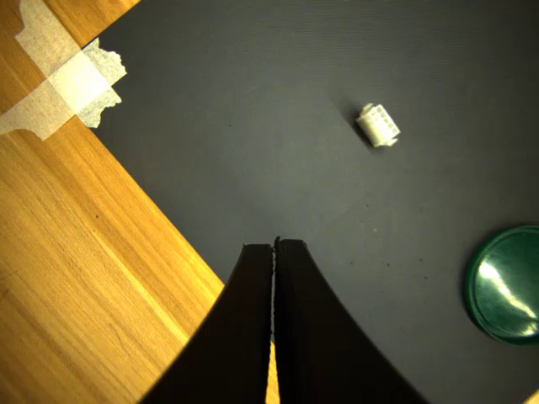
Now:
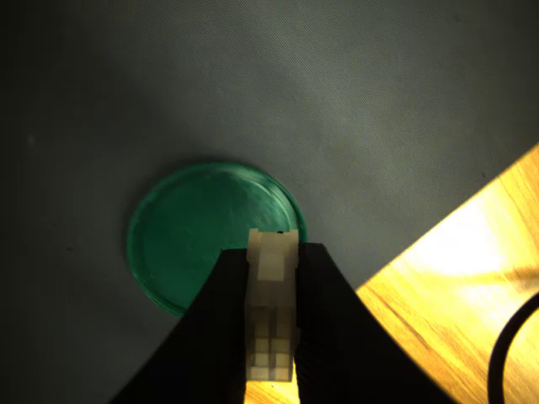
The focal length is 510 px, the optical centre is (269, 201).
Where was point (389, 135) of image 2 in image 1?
out of view
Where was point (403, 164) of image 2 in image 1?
out of view
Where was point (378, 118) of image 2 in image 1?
out of view
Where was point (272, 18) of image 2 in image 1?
out of view
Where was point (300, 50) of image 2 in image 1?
out of view
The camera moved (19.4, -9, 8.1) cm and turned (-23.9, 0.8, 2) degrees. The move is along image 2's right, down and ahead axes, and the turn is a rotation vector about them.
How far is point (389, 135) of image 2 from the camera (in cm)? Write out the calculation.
Match in image 1: out of view, so can't triangulate
Estimated depth ≈ 21.5 cm
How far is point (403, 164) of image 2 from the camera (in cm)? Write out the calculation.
Match in image 1: out of view, so can't triangulate
Estimated depth ≈ 21.9 cm
